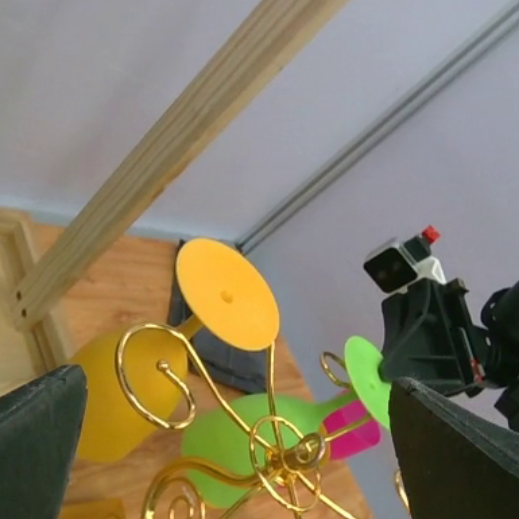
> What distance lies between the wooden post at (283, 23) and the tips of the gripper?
12.8 in.
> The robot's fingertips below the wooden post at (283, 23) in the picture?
Yes.
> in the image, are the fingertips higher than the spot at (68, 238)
No.
